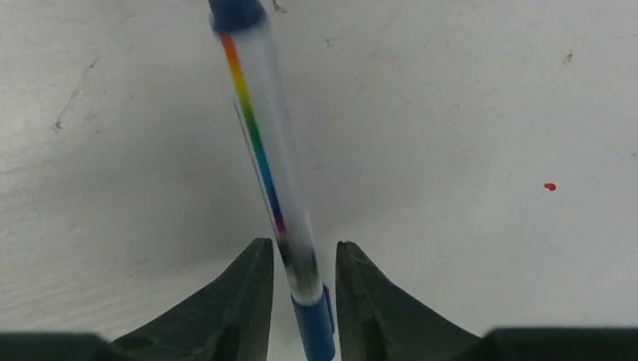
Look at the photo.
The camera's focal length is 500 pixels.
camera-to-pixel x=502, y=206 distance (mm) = 199
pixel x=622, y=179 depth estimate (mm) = 220
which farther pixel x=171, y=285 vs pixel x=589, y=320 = pixel x=589, y=320
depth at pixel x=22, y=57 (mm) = 116
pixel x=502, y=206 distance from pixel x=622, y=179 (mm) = 66
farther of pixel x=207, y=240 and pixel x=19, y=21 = pixel x=207, y=240
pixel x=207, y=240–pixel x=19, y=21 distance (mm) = 78
